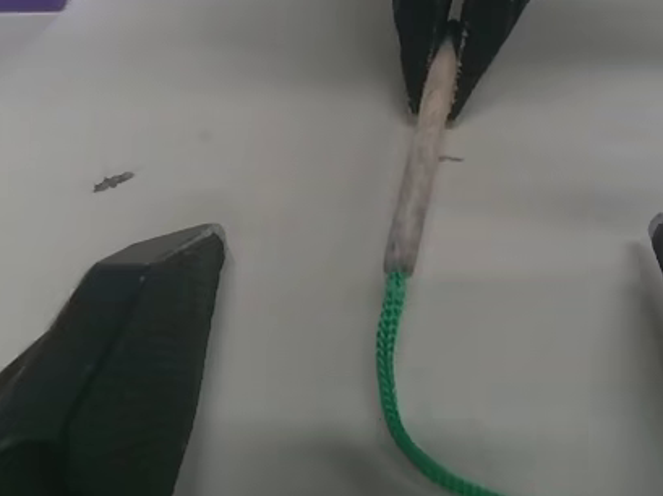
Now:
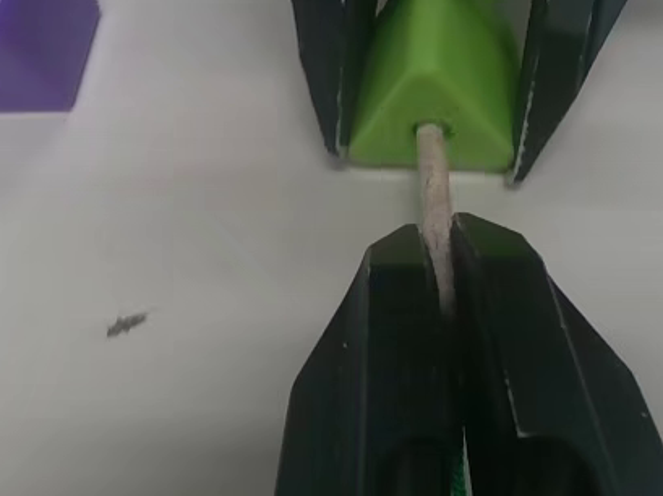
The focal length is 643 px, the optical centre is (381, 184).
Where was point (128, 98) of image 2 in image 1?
[118, 2]
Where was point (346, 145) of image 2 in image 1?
moved
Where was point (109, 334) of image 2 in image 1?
[95, 190]
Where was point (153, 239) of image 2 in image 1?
[139, 113]
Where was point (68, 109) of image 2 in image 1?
[59, 10]
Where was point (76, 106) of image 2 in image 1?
[67, 8]
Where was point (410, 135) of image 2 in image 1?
moved
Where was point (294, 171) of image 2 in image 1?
[275, 58]
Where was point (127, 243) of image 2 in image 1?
[113, 117]
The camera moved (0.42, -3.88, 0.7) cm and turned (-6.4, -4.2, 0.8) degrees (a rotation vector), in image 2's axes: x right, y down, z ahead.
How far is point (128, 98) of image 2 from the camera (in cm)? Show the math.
In image 1: (118, 2)
Lens distortion: small
Corrected for the turn = (118, 2) rotated by (6.4, 4.2, -0.8) degrees = (160, -69)
Parallax in y = -69 - 98 = -167 px
Pixels from centre = -69 - 184 = -253 px
Depth = (focal length * move down - pixels from centre * move ahead) / parallax = (643 * (-3.88) - (-253) * 0.7) / (-167) = (-2494.84 - (-177.1)) / (-167) = -2317.74 / (-167) = 13.9 cm
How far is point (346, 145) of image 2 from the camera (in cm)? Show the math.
In image 1: it moved, so can't triangulate
Depth by eye: about 11.8 cm
